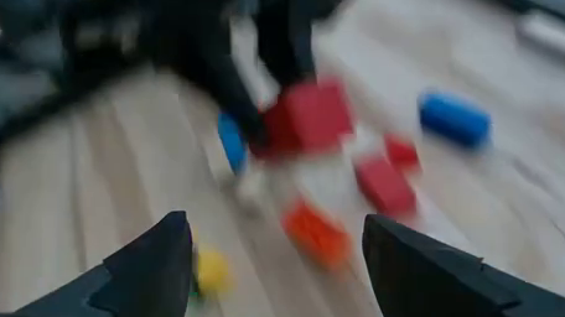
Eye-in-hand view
1. Estimate depth: the surface at x=405, y=268. A rough figure will do.
9 cm.
2. Ranking the surface at x=146, y=218 and the surface at x=435, y=212 by distance from the camera, which comes out farther?
The surface at x=146, y=218.
3. What's the straight distance from the surface at x=379, y=61 over to the surface at x=127, y=11? A rough figure will do.
39 cm.
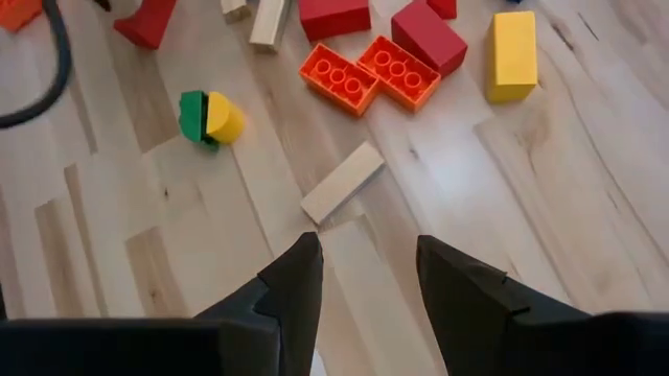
4. Estimate depth: the surface at x=254, y=36. A rough figure will do.
32 cm.
5. Ranking the surface at x=144, y=205 and the surface at x=329, y=174 by distance from the camera, which comes out farther?
The surface at x=144, y=205.
6. What's the straight distance from the surface at x=329, y=174 over to the surface at x=27, y=157? A rough figure will do.
34 cm.
